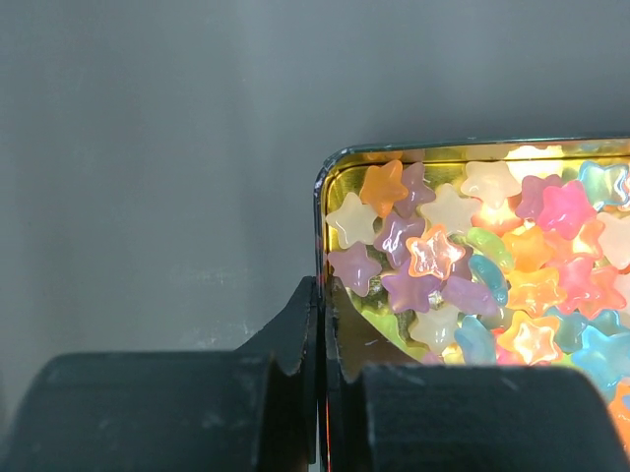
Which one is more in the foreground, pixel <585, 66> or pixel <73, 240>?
pixel <585, 66>
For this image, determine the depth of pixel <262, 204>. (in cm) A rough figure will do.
16
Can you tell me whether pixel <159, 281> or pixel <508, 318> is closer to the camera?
pixel <508, 318>
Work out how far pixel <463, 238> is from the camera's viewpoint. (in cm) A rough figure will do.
14
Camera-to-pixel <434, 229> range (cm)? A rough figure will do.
14
